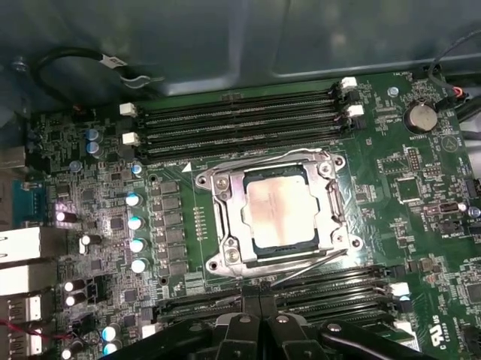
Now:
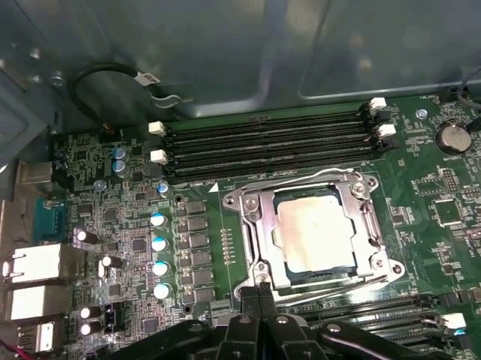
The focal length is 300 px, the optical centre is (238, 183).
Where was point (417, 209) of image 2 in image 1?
[380, 187]
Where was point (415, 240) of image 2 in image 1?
[376, 216]
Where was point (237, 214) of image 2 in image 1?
[208, 193]
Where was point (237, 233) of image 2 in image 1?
[208, 211]
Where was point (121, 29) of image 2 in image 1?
[79, 15]
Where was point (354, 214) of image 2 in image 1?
[319, 193]
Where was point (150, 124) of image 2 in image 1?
[121, 106]
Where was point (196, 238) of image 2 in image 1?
[170, 217]
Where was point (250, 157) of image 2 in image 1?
[222, 137]
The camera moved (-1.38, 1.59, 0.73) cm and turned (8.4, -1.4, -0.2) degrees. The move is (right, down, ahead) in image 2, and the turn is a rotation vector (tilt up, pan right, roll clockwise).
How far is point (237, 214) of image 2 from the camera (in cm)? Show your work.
Same point in image 1: (208, 193)
Lens distortion: small
Corrected for the turn = (208, 193) rotated by (-8.4, 1.4, 0.2) degrees = (215, 237)
Parallax in y = 237 − 214 = 23 px
Pixels from centre = 237 − 183 = 54 px
Depth = (focal length × move down − pixels from centre × move ahead) / parallax = (300 × 1.59 − 54 × 0.73) / 23 = (477 − 39.42) / 23 = 437.58 / 23 = 19.0 cm
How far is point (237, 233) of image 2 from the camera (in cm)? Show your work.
Same point in image 1: (208, 211)
Lens distortion: small
Corrected for the turn = (208, 211) rotated by (-8.4, 1.4, 0.2) degrees = (215, 256)
Parallax in y = 256 − 233 = 23 px
Pixels from centre = 256 − 183 = 73 px
Depth = (focal length × move down − pixels from centre × move ahead) / parallax = (300 × 1.59 − 73 × 0.73) / 23 = (477 − 53.29) / 23 = 423.71 / 23 = 18.4 cm
